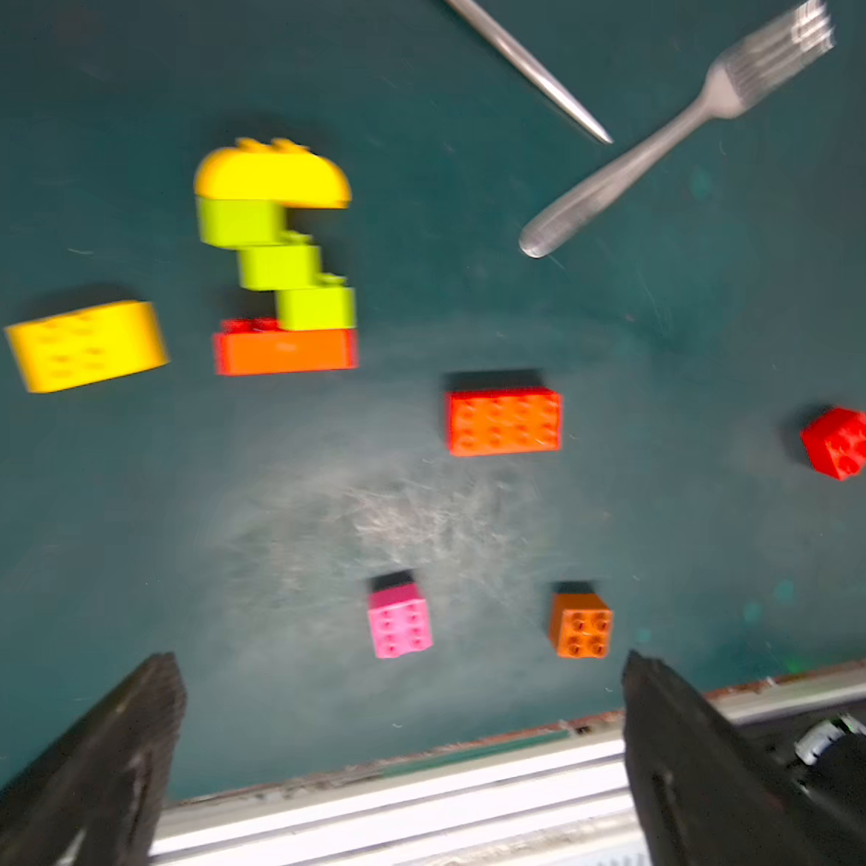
If I'm looking through this camera, how far away is the pink brick at [399, 618]?
[1] 57.1 centimeters
[2] 30.3 centimeters
[3] 107.8 centimeters
2
What forward advance puts the fingertips level with the half-built letter?
[1] 18.3 centimeters
[2] 32.0 centimeters
1
Is the fork at a distance of less than 58 centimeters from the tips of the gripper fingers?
[1] Yes
[2] No
1
What's the remaining forward stroke to the loose long red brick at [503, 421]?
[1] 7.3 centimeters
[2] 11.8 centimeters
[3] 4.5 centimeters
[4] 19.2 centimeters
4
what depth is the orange brick at [581, 624] at
[1] 179.4 centimeters
[2] 32.3 centimeters
[3] 101.3 centimeters
[4] 57.3 centimeters
2
Do I correct left or right to get aligned with the half-built letter?
[1] left
[2] right
1
Determine how far the end effector tips are from the loose yellow rounded brick at [86, 346].
[1] 47.1 centimeters
[2] 23.2 centimeters
2
